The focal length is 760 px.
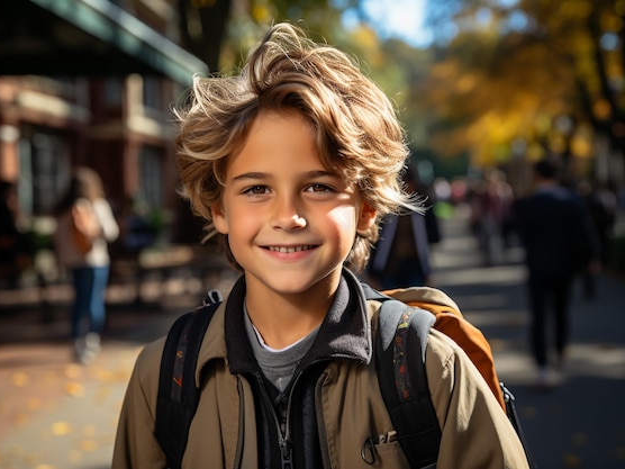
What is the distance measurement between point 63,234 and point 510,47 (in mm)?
16856

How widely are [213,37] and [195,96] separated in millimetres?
11932

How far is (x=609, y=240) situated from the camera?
16744 mm

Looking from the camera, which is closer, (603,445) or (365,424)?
(365,424)

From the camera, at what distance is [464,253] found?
71.3 ft

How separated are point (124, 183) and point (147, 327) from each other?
14.9 metres

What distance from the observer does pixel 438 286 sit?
13.6 meters

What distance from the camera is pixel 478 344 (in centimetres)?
185

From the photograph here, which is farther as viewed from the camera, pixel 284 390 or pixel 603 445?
pixel 603 445

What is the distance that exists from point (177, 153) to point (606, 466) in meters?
3.68

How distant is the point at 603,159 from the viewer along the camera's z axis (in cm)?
4822

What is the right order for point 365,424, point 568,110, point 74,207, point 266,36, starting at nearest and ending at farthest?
point 365,424
point 266,36
point 74,207
point 568,110

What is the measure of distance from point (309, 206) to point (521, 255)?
19209mm

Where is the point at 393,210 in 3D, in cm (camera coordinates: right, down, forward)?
(23, -7, 211)

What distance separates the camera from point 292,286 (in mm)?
1783

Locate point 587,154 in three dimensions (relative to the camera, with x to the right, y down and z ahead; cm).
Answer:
(1896, -551, 5279)

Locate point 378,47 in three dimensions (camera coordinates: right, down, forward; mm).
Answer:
(4077, -11574, 47277)

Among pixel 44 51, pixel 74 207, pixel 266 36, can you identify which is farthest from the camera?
pixel 44 51

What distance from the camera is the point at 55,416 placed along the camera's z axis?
5760 mm

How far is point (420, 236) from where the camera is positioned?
7.35 meters

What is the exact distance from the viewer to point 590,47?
66.6ft

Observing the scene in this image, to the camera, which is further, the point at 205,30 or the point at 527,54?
the point at 527,54

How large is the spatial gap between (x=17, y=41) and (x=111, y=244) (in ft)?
11.9
